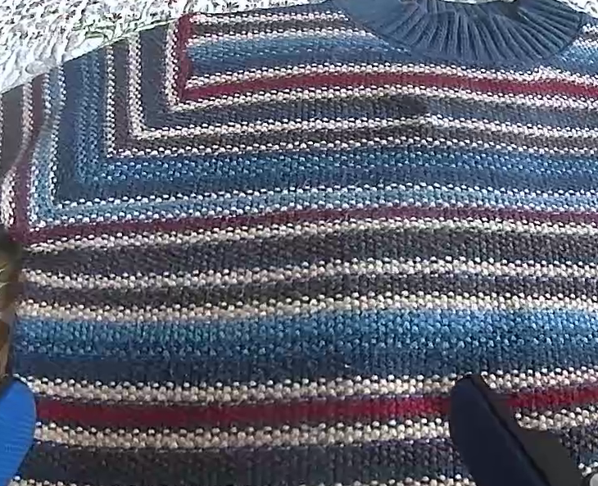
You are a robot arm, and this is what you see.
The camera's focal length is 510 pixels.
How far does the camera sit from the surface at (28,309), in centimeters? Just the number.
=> 22.2
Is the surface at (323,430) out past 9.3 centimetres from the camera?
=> yes
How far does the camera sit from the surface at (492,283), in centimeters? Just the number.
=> 22.2
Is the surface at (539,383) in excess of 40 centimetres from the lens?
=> no
